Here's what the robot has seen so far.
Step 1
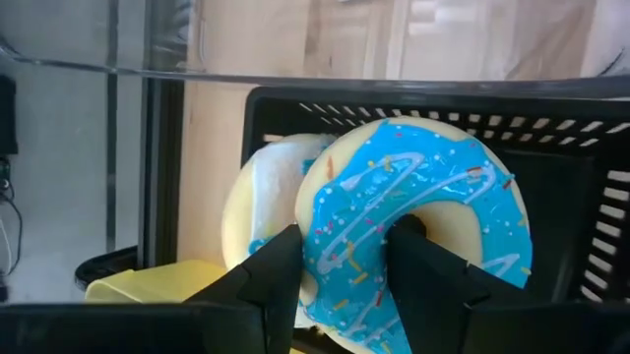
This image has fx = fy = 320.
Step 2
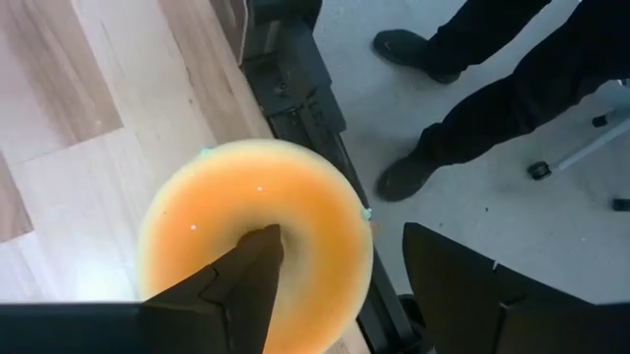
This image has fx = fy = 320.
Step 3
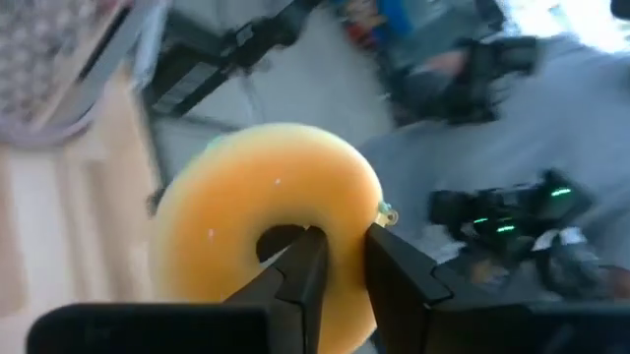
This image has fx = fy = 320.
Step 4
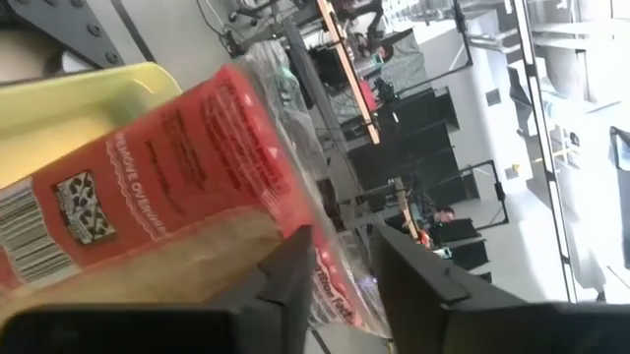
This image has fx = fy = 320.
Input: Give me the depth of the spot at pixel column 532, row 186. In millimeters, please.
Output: 3543 millimeters
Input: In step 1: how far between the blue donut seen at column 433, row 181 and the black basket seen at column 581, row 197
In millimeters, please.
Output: 88 millimeters
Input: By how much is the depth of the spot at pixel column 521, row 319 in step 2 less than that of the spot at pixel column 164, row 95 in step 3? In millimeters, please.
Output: 587 millimeters
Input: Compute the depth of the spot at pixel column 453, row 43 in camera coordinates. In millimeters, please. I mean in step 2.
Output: 870 millimeters
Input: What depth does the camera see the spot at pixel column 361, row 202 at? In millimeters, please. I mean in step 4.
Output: 3712 millimeters
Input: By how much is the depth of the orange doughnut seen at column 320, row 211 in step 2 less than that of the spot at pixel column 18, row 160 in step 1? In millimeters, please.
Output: 1787 millimeters
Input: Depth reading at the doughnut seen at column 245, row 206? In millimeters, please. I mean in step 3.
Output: 99 millimeters
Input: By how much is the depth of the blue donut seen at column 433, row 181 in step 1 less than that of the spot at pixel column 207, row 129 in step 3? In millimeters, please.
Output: 1724 millimeters
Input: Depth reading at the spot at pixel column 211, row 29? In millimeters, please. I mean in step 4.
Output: 2307 millimeters
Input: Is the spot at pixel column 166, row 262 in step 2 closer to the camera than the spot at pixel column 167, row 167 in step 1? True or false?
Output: True
